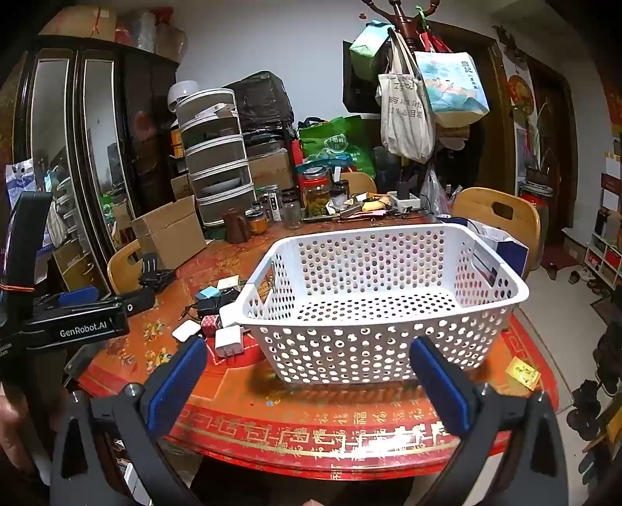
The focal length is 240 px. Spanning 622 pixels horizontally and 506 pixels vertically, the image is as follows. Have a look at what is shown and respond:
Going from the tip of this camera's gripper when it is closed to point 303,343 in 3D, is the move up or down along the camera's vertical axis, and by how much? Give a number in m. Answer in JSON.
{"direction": "down", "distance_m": 0.036}

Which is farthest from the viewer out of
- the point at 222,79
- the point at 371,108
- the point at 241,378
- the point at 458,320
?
the point at 222,79

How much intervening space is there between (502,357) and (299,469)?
0.976ft

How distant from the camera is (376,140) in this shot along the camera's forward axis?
128.9 cm

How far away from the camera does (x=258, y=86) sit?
1.04 metres

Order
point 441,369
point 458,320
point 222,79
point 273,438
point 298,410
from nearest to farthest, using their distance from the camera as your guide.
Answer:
point 441,369, point 458,320, point 273,438, point 298,410, point 222,79

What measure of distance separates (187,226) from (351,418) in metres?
0.77

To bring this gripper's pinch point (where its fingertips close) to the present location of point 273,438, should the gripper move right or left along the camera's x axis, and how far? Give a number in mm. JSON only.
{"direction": "left", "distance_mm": 42}

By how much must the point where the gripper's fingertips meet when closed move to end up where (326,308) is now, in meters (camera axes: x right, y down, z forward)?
(0.029, 0.033, 0.273)

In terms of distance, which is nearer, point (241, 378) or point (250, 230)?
point (241, 378)

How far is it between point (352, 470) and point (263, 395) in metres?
0.15

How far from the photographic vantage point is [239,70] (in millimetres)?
1224

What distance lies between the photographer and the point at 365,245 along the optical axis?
1.259 ft

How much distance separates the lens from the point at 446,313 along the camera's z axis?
0.18 m

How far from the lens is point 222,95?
0.69 m

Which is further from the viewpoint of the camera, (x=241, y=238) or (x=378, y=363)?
(x=241, y=238)

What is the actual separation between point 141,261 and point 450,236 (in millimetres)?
1057

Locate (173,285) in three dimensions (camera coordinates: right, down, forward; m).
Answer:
(-0.391, 0.053, 0.611)

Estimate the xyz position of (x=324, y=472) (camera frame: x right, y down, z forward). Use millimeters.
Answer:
(17, 213, 181)

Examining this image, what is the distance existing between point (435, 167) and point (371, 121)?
580 millimetres

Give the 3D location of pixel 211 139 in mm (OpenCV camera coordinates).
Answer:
(-388, -506, 798)

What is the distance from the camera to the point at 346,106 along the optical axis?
3.119ft

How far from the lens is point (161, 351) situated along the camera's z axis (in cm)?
37.4

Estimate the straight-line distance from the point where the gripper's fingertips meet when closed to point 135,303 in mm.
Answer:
147

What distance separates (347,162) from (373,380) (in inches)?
47.99

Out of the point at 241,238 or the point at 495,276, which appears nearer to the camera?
the point at 495,276

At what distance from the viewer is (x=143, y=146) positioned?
1.01 m
